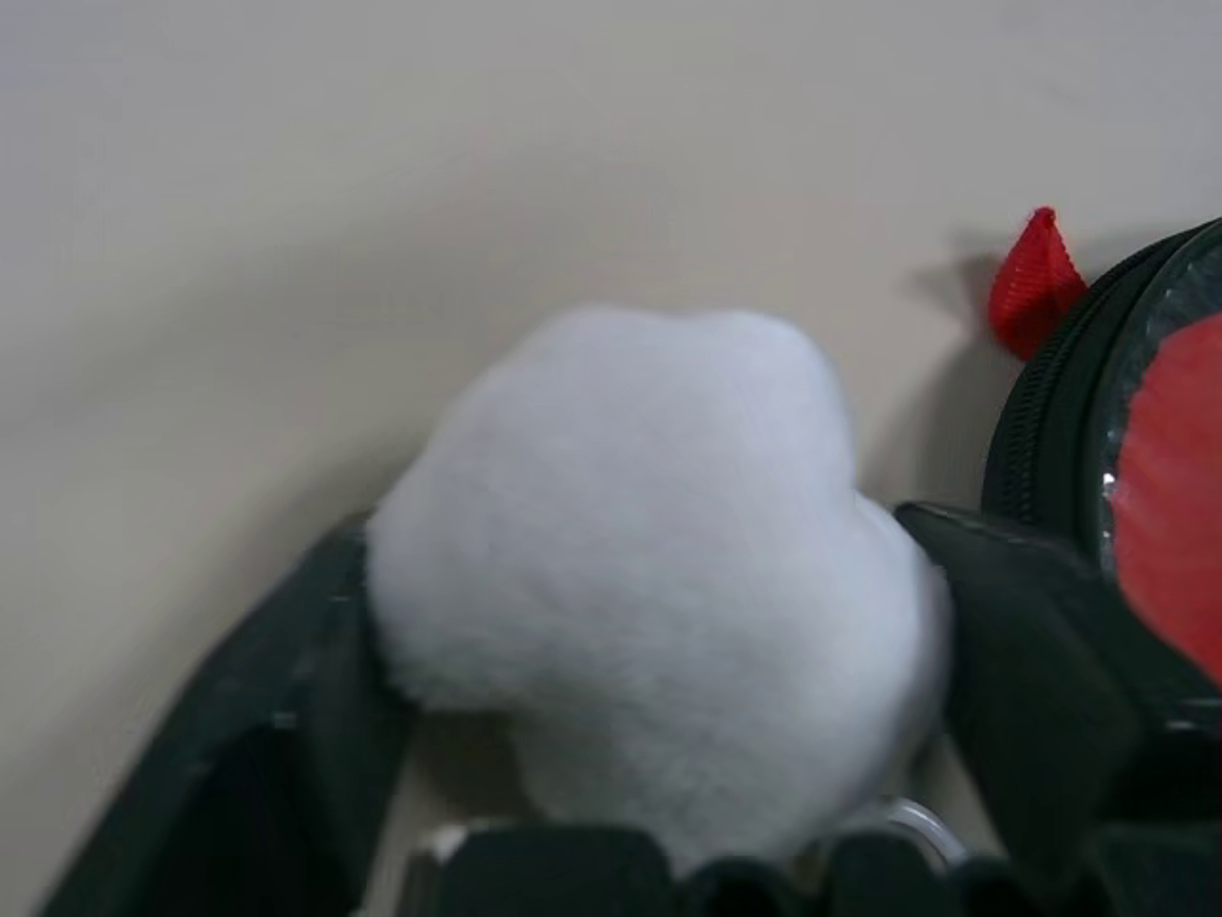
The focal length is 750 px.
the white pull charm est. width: 6 centimeters
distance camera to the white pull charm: 7 centimeters
